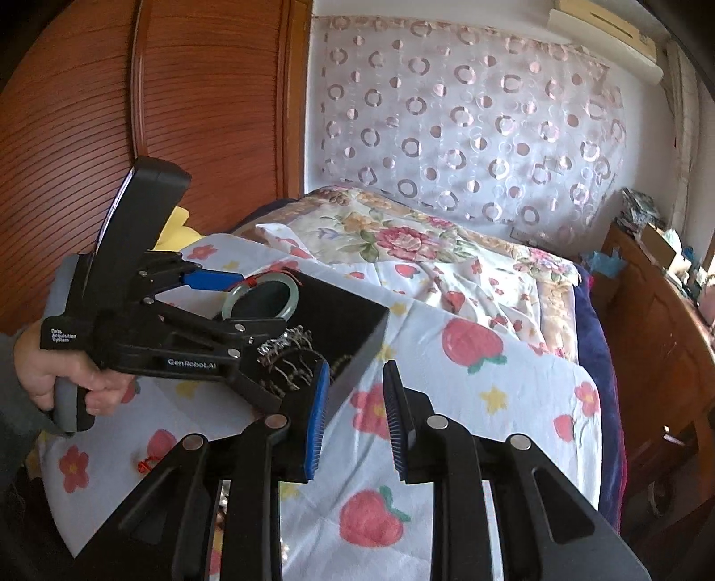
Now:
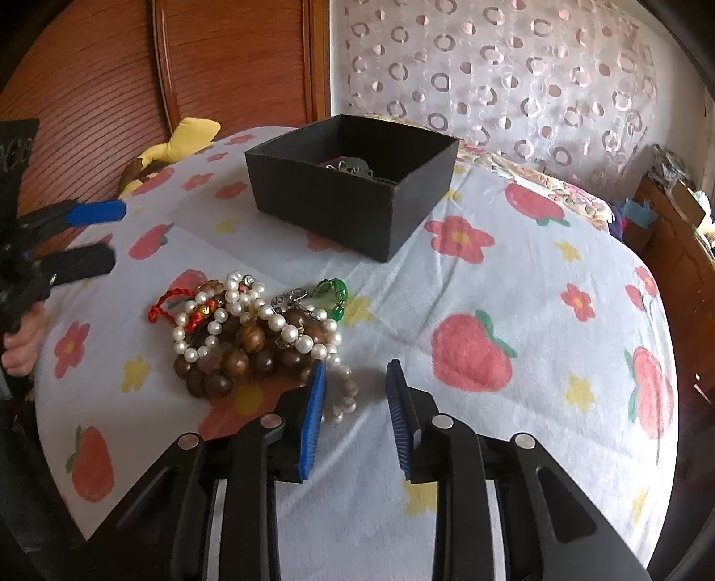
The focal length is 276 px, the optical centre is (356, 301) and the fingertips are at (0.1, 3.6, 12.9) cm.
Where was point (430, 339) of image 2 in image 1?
[339, 512]
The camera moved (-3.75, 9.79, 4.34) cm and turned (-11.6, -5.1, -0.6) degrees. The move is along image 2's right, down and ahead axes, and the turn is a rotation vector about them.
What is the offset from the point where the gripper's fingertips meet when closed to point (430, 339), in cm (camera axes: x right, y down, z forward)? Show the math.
Same point in image 1: (339, 512)
Lens distortion: too large to triangulate
Estimated depth ≈ 14.2 cm
Right of the camera = (x - centre x) · depth / focal length = (430 - 356) · 14.2 / 276 = 3.8 cm
Down from the camera = (y - centre y) · depth / focal length = (339 - 301) · 14.2 / 276 = 2.0 cm
Offset = (right, down, depth) - fingertips = (3.8, 2.0, 14.2) - (0.1, 3.6, 12.9) = (3.7, -1.6, 1.3) cm
If I closed now, would that point be between the fingertips? no
